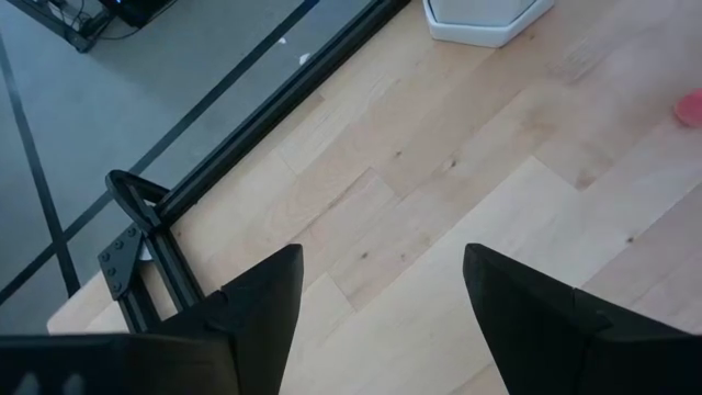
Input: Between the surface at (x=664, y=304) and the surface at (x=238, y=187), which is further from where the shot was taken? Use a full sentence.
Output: Comparing how far the surface at (x=238, y=187) and the surface at (x=664, y=304) are from the camera, the farther is the surface at (x=238, y=187).
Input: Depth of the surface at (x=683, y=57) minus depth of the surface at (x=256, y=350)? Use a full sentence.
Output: Seen from the camera, the surface at (x=683, y=57) lies further off than the surface at (x=256, y=350) by about 20.6 centimetres.
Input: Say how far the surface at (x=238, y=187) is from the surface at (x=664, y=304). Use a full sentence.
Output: The surface at (x=238, y=187) and the surface at (x=664, y=304) are 37.0 centimetres apart.
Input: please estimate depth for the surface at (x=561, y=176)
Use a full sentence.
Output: In camera coordinates, the surface at (x=561, y=176) has a depth of 27.9 centimetres.
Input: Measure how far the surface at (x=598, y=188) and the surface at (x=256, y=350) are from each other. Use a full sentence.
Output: As the crow flies, the surface at (x=598, y=188) to the surface at (x=256, y=350) is 28.8 centimetres.
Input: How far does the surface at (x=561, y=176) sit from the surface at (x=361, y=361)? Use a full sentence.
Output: The distance of the surface at (x=361, y=361) from the surface at (x=561, y=176) is about 21.7 centimetres.
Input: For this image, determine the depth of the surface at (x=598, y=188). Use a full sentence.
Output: The distance from the camera to the surface at (x=598, y=188) comes out to 26.8 centimetres.
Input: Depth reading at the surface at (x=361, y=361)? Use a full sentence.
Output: The surface at (x=361, y=361) has a depth from the camera of 28.6 centimetres.
